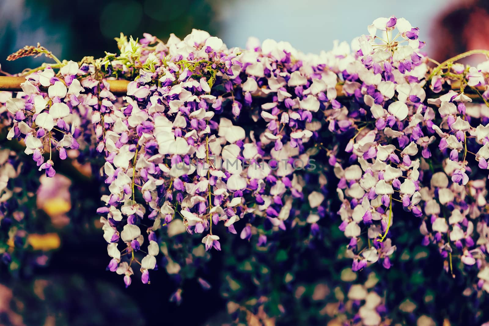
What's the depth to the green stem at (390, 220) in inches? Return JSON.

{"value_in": 18.5}

